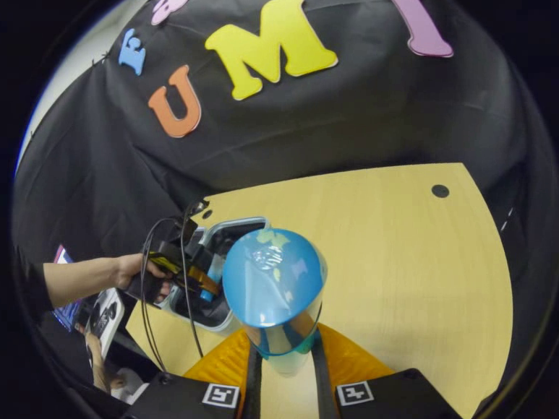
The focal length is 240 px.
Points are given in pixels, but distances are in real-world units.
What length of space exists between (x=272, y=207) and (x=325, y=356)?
0.650 metres

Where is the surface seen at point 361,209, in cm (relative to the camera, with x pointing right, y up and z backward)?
(20.5, 0.6, -57.4)

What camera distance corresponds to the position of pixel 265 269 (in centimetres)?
7.3

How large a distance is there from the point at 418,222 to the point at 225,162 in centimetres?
65.8

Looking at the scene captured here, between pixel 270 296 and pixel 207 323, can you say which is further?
pixel 207 323

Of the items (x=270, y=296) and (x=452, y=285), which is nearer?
(x=270, y=296)

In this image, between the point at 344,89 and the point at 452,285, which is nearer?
the point at 452,285

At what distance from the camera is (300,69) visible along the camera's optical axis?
551 mm

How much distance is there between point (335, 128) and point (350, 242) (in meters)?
0.386

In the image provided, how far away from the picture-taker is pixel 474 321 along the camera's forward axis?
25.1 cm

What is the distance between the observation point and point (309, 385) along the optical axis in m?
0.292

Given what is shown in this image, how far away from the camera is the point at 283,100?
0.639 meters

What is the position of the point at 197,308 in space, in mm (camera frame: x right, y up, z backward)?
(-201, -263, -503)

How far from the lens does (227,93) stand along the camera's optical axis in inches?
25.94

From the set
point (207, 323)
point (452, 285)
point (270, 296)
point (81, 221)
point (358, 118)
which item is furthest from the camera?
point (81, 221)

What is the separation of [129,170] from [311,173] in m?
0.701

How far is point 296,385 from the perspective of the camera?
299 mm

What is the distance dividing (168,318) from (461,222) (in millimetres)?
813

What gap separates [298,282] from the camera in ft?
0.229

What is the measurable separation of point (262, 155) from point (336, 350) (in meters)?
0.760

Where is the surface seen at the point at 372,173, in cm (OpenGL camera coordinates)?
(27.3, 13.2, -66.7)

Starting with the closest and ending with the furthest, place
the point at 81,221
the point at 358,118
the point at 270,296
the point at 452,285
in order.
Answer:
the point at 270,296
the point at 452,285
the point at 358,118
the point at 81,221

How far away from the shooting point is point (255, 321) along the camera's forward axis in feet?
0.216
